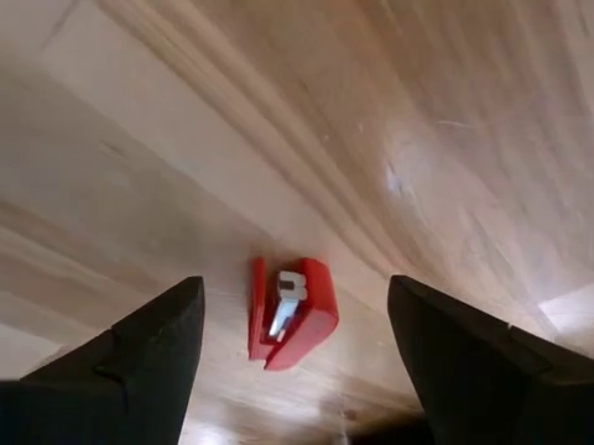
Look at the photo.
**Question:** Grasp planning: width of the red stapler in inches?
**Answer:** 1.1 inches

